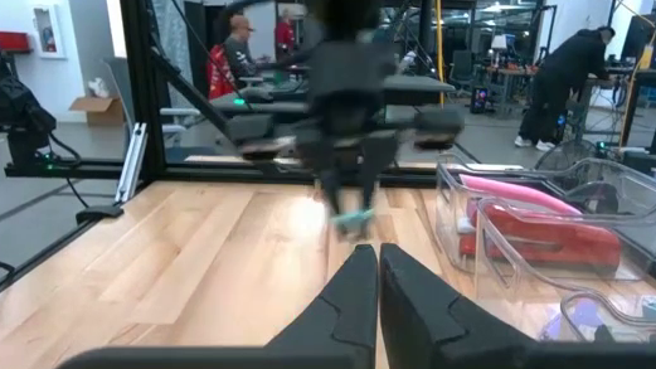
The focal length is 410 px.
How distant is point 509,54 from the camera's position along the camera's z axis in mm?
4974

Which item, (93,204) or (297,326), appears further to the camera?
(93,204)

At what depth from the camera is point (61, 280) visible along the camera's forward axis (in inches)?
17.69

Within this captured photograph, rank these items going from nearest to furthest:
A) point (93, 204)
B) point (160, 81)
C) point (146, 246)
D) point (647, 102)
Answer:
point (146, 246)
point (93, 204)
point (160, 81)
point (647, 102)

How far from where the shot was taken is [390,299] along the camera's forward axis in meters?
0.09

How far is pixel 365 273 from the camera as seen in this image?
0.274 feet

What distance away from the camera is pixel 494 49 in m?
4.98

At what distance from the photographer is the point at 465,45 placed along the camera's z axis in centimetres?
514.3

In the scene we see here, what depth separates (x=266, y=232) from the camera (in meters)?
0.57

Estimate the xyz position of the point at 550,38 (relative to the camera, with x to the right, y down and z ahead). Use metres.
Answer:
(2.640, -1.729, 4.755)

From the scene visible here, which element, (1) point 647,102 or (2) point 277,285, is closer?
(2) point 277,285

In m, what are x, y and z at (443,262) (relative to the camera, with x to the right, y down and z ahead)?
(0.142, 0.096, 0.497)

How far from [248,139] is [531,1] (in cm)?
551.0

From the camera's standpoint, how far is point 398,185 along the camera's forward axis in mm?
771

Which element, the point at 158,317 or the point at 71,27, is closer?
the point at 158,317

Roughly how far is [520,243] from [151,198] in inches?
22.36

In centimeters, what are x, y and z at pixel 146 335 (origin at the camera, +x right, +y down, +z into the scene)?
(-16.1, 13.4, 36.5)

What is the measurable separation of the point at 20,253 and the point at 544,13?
5556 mm

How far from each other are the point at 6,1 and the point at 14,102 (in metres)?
5.31

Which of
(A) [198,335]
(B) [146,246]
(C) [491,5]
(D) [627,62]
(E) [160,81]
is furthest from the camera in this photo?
(C) [491,5]

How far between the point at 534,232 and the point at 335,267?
0.762 feet

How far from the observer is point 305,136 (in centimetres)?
32.2

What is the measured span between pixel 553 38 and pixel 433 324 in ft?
18.60
